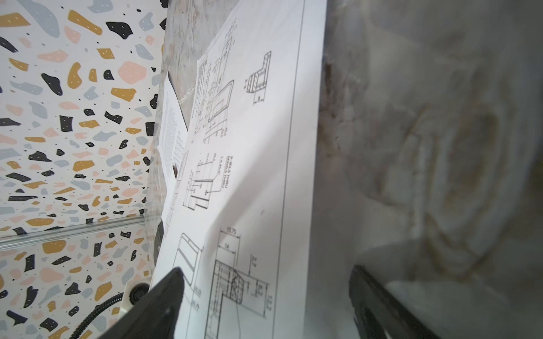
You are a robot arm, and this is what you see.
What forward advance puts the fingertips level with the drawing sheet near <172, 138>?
about 318 millimeters
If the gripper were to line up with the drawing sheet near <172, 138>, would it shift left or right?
left
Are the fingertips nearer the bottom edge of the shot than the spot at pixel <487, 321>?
no
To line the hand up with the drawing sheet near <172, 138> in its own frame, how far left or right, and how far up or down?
193 millimeters left; 38 millimeters down
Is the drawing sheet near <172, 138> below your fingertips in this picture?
no
